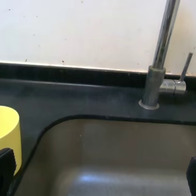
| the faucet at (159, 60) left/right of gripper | Right |
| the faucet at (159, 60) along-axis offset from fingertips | 30.0 centimeters |
